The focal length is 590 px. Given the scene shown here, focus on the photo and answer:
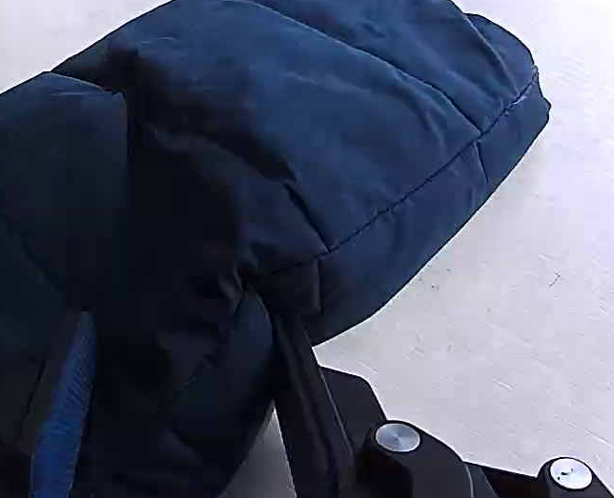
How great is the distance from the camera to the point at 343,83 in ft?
0.446

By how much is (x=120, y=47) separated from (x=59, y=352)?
10.1cm

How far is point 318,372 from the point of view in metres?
0.095

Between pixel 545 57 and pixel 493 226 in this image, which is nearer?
pixel 493 226

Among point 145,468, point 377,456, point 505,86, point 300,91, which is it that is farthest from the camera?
point 505,86

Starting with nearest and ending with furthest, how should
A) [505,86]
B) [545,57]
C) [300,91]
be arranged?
1. [300,91]
2. [505,86]
3. [545,57]

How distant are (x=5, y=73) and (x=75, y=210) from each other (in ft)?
0.417

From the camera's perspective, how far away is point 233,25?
150 millimetres

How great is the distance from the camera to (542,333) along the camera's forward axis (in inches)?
5.04

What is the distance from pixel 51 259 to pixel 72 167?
1.01 inches

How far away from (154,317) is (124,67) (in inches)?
2.99

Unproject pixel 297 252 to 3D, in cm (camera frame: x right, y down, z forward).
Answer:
(-0.2, 0.1, 11.4)

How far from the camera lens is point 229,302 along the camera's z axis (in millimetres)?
109

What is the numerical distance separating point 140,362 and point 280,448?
0.114 feet

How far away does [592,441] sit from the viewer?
111 mm

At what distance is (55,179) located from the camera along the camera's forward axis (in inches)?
5.29

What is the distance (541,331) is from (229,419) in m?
0.072

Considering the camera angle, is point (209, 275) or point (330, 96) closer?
point (209, 275)

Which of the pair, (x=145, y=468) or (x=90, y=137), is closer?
(x=145, y=468)

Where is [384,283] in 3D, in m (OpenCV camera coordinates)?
(0.017, 0.008, 0.131)

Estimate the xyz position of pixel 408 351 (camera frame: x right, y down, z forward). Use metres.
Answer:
(0.023, 0.023, 0.129)

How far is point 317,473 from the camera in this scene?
0.255ft

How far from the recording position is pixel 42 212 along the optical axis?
0.427 ft
